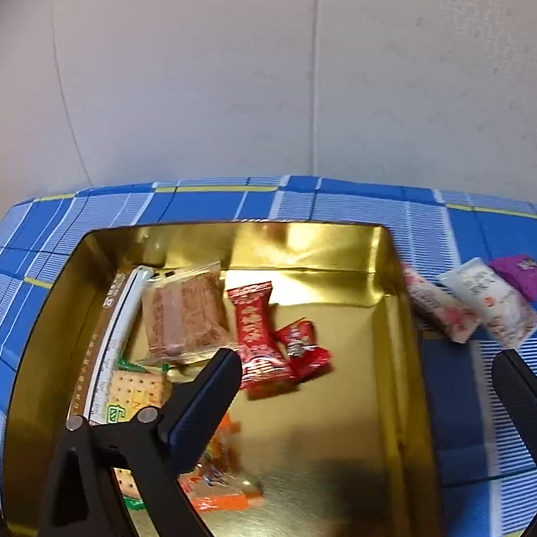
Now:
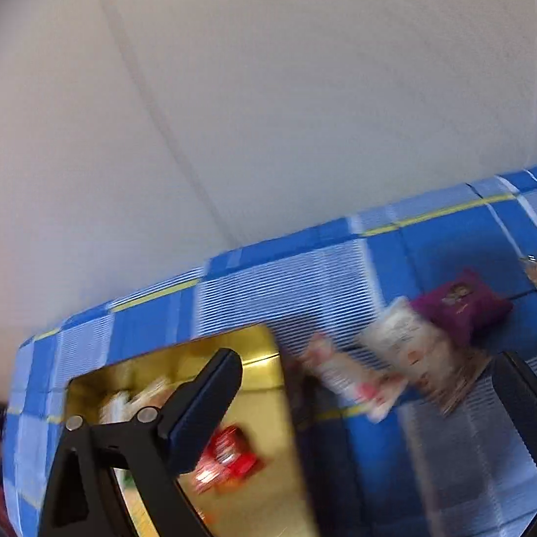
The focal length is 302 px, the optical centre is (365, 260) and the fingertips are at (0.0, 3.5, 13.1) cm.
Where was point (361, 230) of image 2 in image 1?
[442, 201]
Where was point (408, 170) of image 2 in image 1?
[485, 173]
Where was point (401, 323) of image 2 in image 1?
[479, 275]
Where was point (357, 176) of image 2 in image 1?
[447, 161]
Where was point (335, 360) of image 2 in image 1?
[425, 285]
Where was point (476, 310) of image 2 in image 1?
out of view
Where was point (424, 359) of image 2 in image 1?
[497, 305]
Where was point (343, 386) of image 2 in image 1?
[433, 307]
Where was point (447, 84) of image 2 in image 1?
out of view
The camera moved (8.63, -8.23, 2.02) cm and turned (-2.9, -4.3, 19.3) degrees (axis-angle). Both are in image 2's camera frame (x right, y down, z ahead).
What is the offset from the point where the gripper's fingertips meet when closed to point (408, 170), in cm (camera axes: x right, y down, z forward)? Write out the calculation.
Same point in image 1: (485, 173)
Lens distortion: too large to triangulate
Depth by eye ≈ 32.6 cm
Right of the camera ≈ 4.8 cm
Down from the camera ≈ -10.2 cm
Offset = (right, down, depth) - fingertips = (4.8, -10.2, 32.6) - (0.0, 3.5, 13.1) = (4.8, -13.7, 19.5) cm
Between the fingers? no
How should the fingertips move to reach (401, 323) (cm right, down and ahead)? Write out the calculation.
Same point in image 1: (479, 275)
Lens distortion: small
With the camera's turn undone = (479, 275) rotated by (2.9, 4.3, -19.3) degrees = (501, 217)
Disparity in y = 217 - 323 = -106 px
Pixels from centre = 217 - 260 = -43 px
Depth = (focal length · move down - pixels from centre · move ahead) / disparity = (302 · (-8.23) - (-43) · 2.02) / (-106) = (-2485.46 - (-86.86)) / (-106) = -2398.6 / (-106) = 22.6 cm
Right of the camera = (x - centre x) · depth / focal length = (401 - 365) · 22.6 / 302 = 2.7 cm
Down from the camera = (y - centre y) · depth / focal length = (323 - 260) · 22.6 / 302 = 4.7 cm
Offset = (right, down, depth) - fingertips = (2.7, 4.7, 22.6) - (0.0, 3.5, 13.1) = (2.7, 1.2, 9.5) cm
Between the fingers? no
